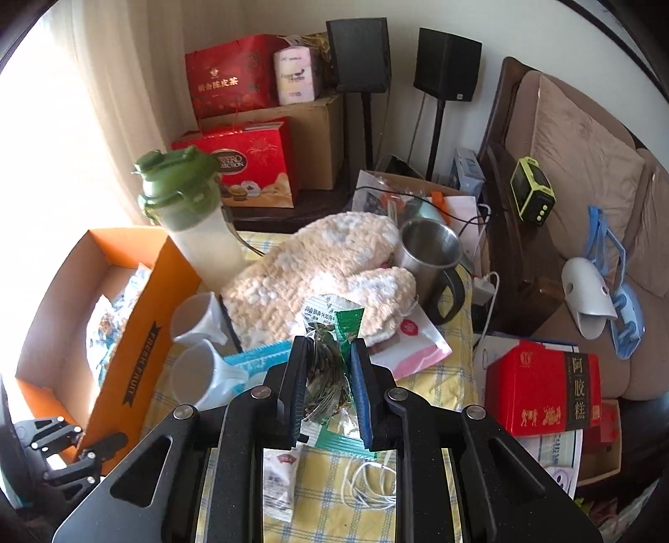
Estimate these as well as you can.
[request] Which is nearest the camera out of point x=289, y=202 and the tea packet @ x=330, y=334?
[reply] the tea packet @ x=330, y=334
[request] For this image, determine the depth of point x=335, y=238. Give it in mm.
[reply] 277 mm
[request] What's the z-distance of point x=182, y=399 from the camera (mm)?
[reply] 189 mm
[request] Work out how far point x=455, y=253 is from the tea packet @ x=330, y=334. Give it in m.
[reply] 0.175 m
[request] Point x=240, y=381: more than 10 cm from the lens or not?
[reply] yes
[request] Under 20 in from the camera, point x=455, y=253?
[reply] yes
